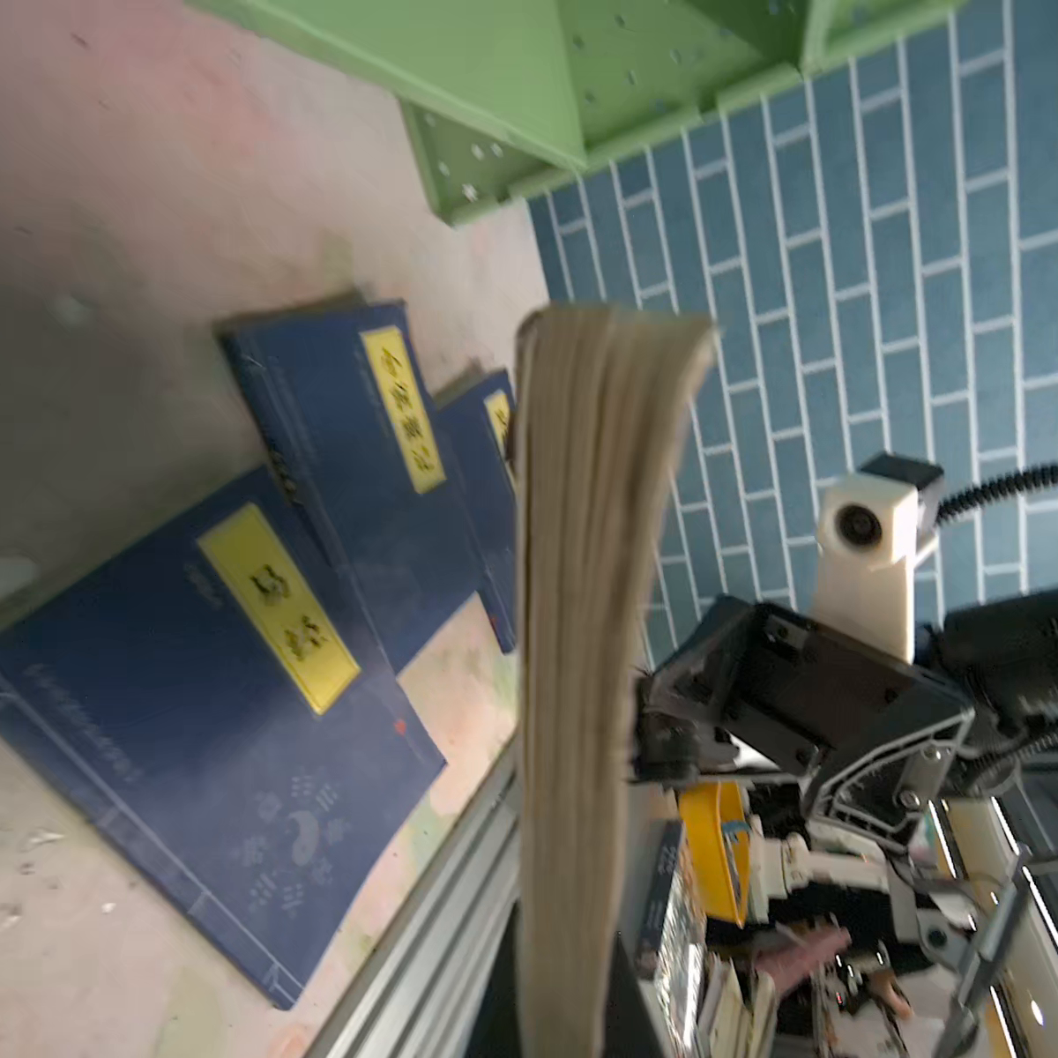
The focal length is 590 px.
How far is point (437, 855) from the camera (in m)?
0.38
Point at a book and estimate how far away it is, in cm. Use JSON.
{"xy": [193, 689], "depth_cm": 23.2}
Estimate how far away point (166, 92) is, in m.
0.27
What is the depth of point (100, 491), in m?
0.22
